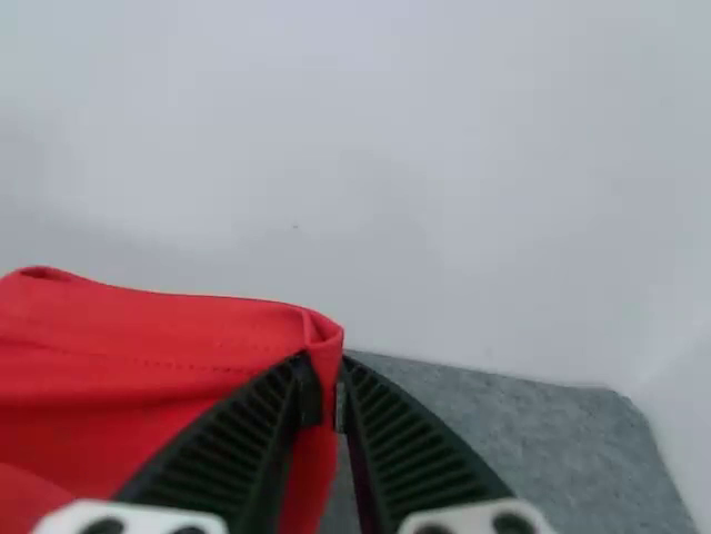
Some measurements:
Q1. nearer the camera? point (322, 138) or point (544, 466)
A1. point (322, 138)

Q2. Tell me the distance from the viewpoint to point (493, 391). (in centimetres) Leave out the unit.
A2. 50.2

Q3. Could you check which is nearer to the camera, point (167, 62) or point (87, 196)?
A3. point (167, 62)

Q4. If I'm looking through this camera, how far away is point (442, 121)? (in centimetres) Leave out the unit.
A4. 35.8

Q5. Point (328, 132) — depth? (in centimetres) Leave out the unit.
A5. 36.2

